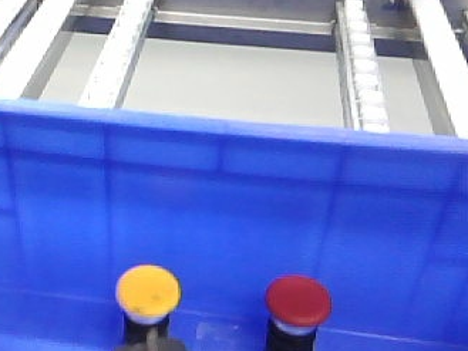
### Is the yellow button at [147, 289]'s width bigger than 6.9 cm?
no

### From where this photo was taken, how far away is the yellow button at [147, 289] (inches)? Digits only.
16.0

